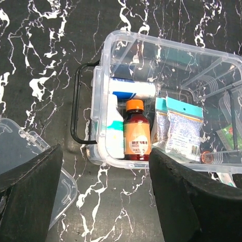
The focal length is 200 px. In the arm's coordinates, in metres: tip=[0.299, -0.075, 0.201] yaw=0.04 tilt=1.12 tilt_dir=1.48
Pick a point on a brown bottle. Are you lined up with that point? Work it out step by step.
Brown bottle: at (135, 132)
Spot straight below the gripper: (75, 164)
Offset right in the image ≈ 0.085 m
Offset up in the image ≈ 0.047 m
Image right, in the arm's axes = (cos(yaw), sin(yaw)) = (cos(0.04), sin(0.04)) = (0.999, 0.040)
Image up, in the arm's axes = (-sin(yaw), cos(yaw)) = (-0.040, 0.999)
Move = offset right · image right + offset up · image up = 0.085 · (0.999, 0.040) + 0.047 · (-0.040, 0.999) = (0.083, 0.050) m
Target = tip + move = (0.299, -0.075) + (0.083, 0.050) = (0.382, -0.025) m
Length of the move = √(0.083² + 0.050²) = 0.097 m
Lined up (within 0.02 m)? 0.097 ≥ 0.02, so no
